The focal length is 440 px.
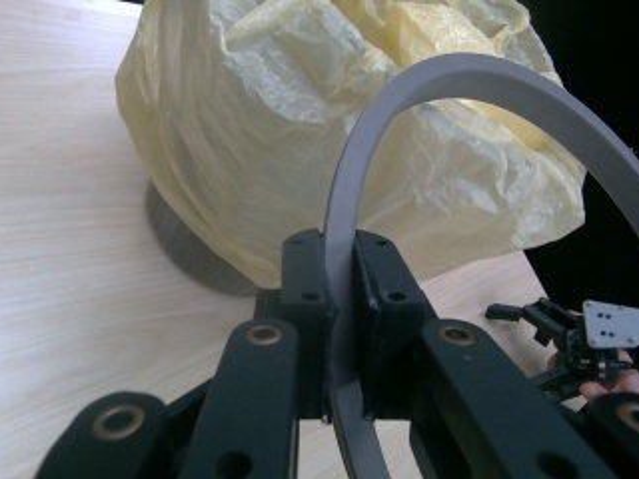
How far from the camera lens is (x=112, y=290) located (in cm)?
31.6

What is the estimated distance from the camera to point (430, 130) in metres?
0.174

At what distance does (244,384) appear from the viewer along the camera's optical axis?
6.0 centimetres

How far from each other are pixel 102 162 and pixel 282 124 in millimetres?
243

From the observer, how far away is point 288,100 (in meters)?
0.172

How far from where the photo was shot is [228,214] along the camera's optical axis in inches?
9.04

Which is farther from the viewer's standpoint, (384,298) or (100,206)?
(100,206)

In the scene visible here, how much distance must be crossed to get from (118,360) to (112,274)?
0.065m

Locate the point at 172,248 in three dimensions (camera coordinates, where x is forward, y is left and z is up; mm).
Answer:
(357, 124, -8)

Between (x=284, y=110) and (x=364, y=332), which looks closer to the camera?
(x=364, y=332)

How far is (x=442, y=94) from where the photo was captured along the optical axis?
16.0 cm

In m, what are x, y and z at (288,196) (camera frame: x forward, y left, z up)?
(0.210, 0.015, 0.021)

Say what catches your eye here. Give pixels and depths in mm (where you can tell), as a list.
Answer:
- thin ring [480,92]
- crinkly bag [270,128]: 178 mm

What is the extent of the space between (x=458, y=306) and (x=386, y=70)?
432 millimetres

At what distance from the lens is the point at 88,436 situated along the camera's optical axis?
5.1cm

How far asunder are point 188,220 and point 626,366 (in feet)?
1.493

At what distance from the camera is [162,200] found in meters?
0.367

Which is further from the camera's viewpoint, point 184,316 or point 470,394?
point 184,316
